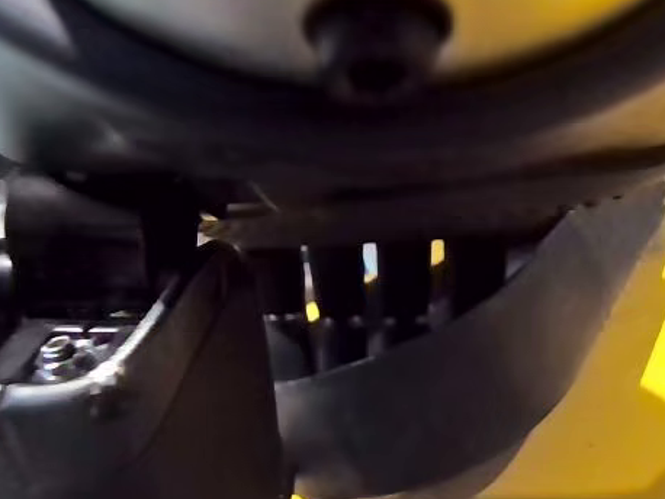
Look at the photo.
| the surface at (476,453) depth value | 0.079 metres |
| lens-to-surface at (275,435) distance | 0.064 metres |
| the surface at (52,273)/the surface at (511,430) farther from lens | the surface at (511,430) |
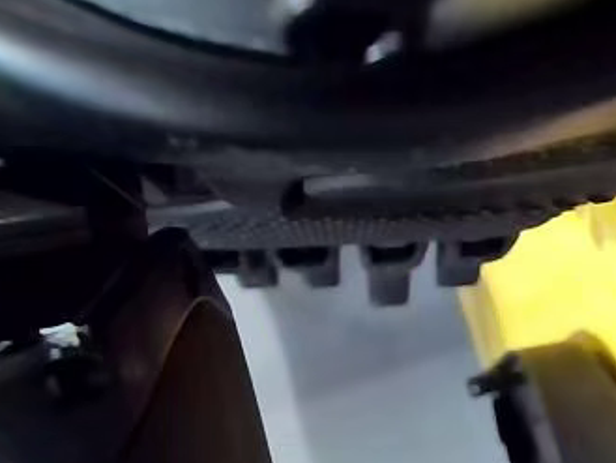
| the surface at (257,263) depth value | 0.107 metres |
| lens-to-surface at (498,188) distance | 0.070 metres |
| the surface at (512,233)/the surface at (416,115) farther from lens | the surface at (512,233) |
